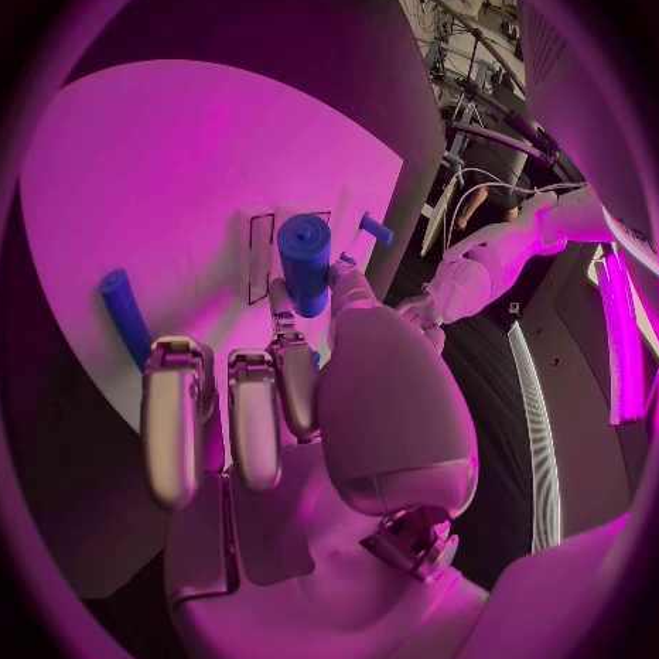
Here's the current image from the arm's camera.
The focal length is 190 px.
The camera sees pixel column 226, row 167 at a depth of 8.1 cm.
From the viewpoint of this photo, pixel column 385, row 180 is 23.7 cm away.
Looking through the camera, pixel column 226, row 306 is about 13.0 cm away.
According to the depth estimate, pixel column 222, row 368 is 15.7 cm from the camera.
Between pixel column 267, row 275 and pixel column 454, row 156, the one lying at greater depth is pixel column 454, row 156.
